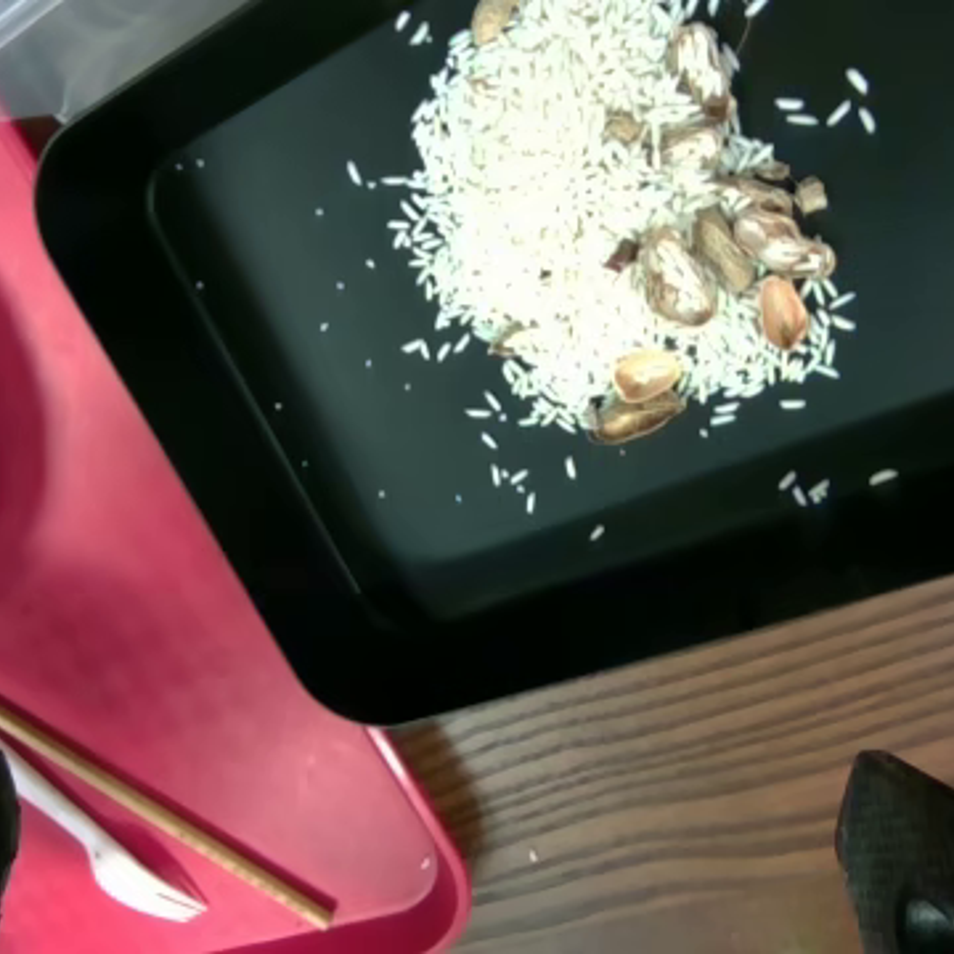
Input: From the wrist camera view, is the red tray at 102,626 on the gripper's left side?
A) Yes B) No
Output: A
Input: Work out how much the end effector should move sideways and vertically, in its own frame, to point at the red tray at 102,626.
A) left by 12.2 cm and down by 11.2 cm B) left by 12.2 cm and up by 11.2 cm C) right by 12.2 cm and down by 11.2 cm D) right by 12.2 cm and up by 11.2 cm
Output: A
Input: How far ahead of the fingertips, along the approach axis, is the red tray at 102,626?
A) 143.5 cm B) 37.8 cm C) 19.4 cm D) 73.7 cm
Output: C
